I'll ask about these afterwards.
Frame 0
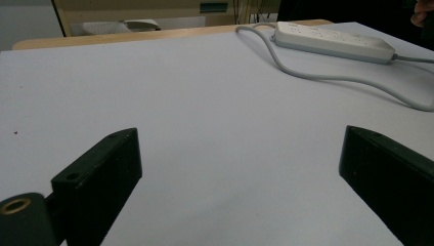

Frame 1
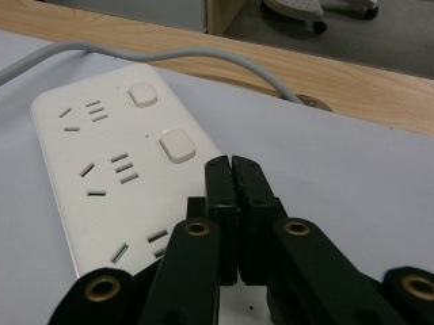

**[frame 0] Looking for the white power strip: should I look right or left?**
right

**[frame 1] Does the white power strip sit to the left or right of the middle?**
left

